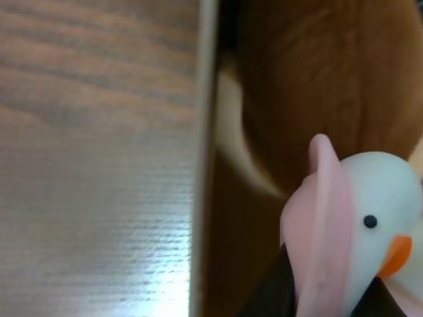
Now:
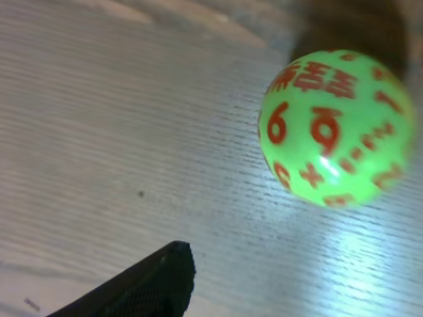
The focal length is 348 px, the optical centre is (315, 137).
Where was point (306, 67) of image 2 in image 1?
out of view
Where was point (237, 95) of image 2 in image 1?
out of view
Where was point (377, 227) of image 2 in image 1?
out of view
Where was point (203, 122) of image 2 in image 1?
out of view
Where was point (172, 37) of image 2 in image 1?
out of view
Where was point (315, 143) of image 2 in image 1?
out of view
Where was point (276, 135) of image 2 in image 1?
out of view
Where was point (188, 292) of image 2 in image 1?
on the gripper
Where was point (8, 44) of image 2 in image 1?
out of view
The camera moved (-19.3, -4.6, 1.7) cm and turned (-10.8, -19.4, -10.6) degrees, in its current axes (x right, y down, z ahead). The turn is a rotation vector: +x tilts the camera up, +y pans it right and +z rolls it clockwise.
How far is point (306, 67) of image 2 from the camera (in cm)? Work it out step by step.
In image 1: out of view, so can't triangulate
Depth ≈ 13.1 cm
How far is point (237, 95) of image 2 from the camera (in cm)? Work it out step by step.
In image 1: out of view, so can't triangulate
Depth ≈ 18.6 cm
